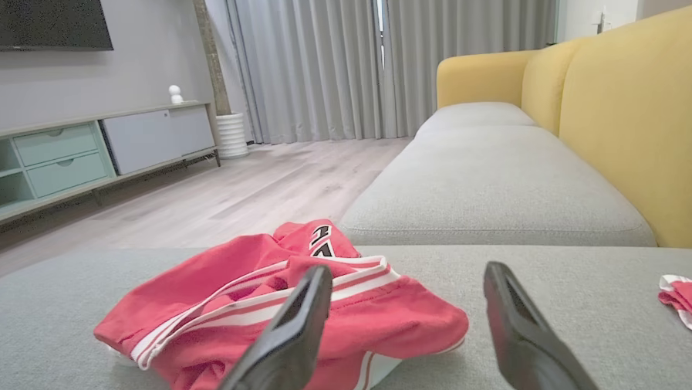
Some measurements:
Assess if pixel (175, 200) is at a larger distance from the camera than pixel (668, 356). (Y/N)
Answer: Y.
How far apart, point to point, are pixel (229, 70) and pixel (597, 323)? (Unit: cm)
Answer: 420.8 centimetres.
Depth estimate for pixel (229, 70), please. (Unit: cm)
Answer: 405.4 centimetres.
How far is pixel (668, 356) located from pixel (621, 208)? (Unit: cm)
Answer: 45.5 centimetres.
